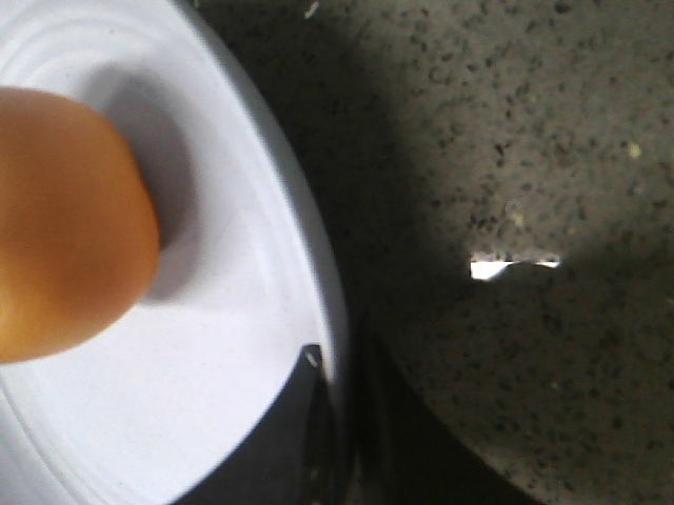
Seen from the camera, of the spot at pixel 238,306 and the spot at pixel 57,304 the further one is the spot at pixel 238,306.
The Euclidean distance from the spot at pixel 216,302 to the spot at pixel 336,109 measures 65 mm.
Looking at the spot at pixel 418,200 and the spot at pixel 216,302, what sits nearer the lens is the spot at pixel 418,200.
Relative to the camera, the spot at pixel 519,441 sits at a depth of 123 mm.
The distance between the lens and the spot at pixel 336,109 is 138 mm.
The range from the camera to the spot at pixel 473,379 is 128 mm.
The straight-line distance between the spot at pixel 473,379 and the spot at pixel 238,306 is 67 mm.
